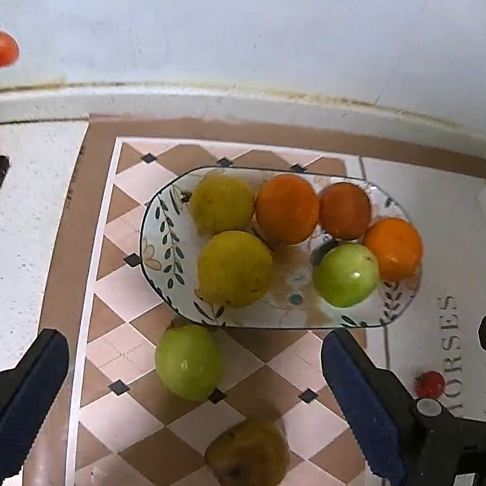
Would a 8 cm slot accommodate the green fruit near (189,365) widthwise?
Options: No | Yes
Yes
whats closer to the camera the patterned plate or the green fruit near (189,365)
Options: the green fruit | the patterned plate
the green fruit
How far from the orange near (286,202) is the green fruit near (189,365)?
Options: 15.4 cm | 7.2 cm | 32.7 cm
15.4 cm
